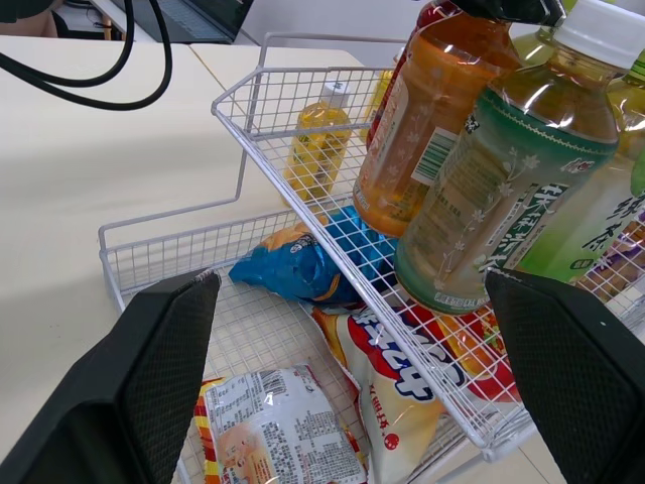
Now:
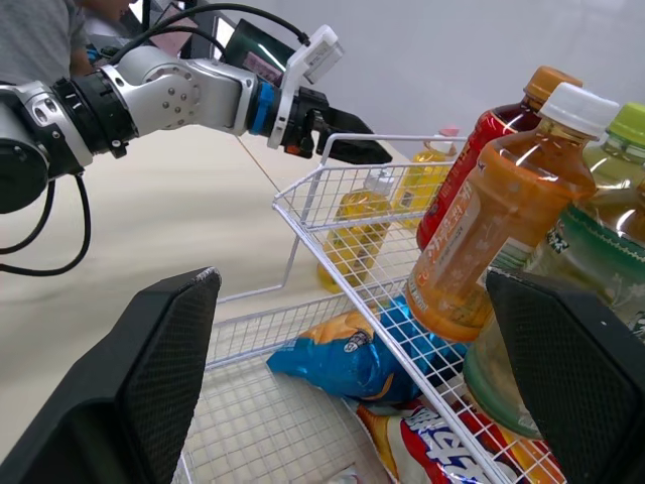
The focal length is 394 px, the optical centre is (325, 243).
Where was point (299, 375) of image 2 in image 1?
[258, 283]
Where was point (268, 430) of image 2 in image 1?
[229, 331]
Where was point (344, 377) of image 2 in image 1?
[292, 277]
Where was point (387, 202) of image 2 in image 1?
[345, 115]
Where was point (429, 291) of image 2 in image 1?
[370, 190]
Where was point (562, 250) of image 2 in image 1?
[473, 130]
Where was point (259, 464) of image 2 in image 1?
[221, 361]
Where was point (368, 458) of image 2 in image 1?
[322, 353]
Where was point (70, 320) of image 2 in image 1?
[28, 237]
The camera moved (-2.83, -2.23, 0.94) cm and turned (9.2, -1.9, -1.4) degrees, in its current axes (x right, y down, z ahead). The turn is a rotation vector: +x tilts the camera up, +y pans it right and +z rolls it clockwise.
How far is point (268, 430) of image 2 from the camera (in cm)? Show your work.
Match in image 1: (229, 331)
Lens distortion: small
Without the rotation = (229, 331) rotated by (-9.2, 1.9, 1.4) degrees = (235, 397)
Disparity in x = 235 - 268 = -33 px
Pixels from centre = 235 - 325 = -90 px
Depth = (focal length * move right - pixels from centre * move ahead) / disparity = (394 * (-2.83) - (-90) * 0.94) / (-33) = (-1115.02 - (-84.6)) / (-33) = -1030.42 / (-33) = 31.2 cm
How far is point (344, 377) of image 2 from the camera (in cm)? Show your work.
Match in image 1: (292, 277)
Lens distortion: small
Without the rotation = (292, 277) rotated by (-9.2, 1.9, 1.4) degrees = (303, 341)
Disparity in x = 303 - 344 = -41 px
Pixels from centre = 303 - 325 = -22 px
Depth = (focal length * move right - pixels from centre * move ahead) / disparity = (394 * (-2.83) - (-22) * 0.94) / (-41) = (-1115.02 - (-20.68)) / (-41) = -1094.34 / (-41) = 26.7 cm
